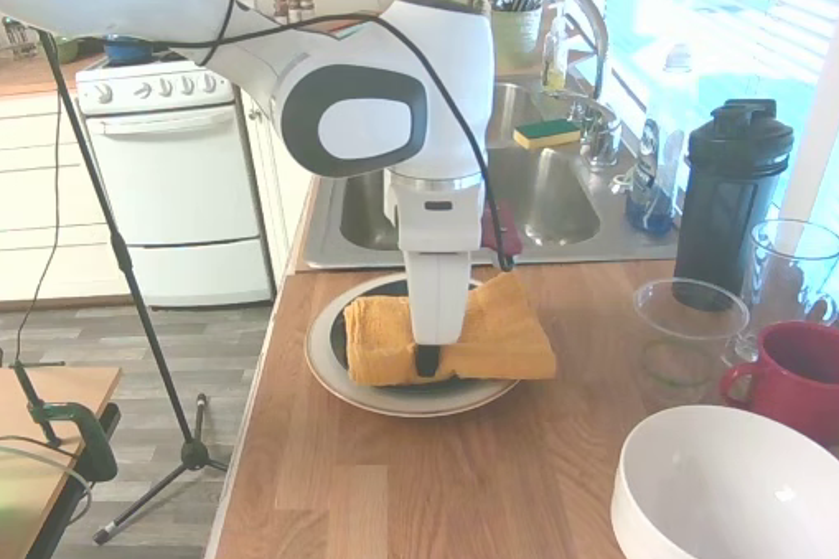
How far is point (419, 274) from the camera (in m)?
0.500
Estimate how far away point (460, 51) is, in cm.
47.2
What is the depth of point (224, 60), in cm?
54.5
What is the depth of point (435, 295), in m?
0.502
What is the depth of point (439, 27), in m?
0.464
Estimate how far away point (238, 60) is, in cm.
54.9
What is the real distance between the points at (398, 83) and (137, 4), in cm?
19.4
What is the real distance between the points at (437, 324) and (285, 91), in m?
0.213
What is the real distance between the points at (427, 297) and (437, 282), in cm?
1.4
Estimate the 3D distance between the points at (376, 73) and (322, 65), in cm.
3.9
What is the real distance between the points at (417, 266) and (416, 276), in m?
0.008
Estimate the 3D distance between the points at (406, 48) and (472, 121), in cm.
7.6
